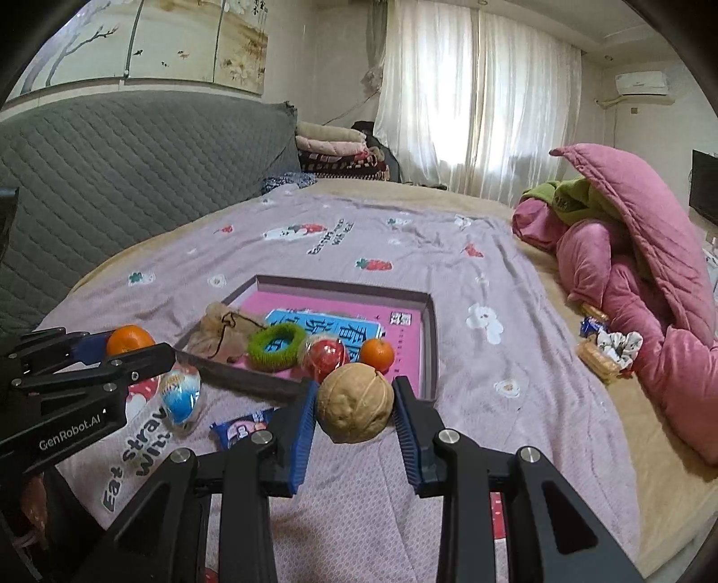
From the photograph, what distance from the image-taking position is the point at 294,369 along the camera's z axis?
30.6 cm

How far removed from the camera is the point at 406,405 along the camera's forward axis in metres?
0.096

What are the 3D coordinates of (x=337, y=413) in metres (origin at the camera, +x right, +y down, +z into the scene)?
(-0.007, 0.038, 0.099)

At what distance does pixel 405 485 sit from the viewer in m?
0.198

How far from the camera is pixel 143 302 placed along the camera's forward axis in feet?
1.329

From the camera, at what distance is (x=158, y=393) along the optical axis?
0.257m

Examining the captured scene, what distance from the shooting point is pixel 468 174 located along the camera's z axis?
7.802ft

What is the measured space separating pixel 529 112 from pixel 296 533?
3.346 meters

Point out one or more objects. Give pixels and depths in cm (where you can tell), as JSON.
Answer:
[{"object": "blue snack packet", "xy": [238, 431]}, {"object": "blue-and-white wrapped egg toy", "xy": [182, 397], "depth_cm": 21.9}, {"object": "walnut", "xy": [356, 402], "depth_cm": 10.0}]

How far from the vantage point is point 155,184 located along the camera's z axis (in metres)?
0.683

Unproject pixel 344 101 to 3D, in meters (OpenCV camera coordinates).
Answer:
(-0.121, -2.202, 2.226)

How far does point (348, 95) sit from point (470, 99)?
1.243 metres

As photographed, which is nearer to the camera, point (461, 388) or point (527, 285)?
point (461, 388)

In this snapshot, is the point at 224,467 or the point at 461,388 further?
the point at 461,388

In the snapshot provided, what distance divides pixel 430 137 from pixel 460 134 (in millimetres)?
314

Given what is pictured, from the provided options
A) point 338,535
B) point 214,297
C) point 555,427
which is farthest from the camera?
point 214,297

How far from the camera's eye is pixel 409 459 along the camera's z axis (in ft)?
0.247

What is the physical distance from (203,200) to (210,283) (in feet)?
2.362
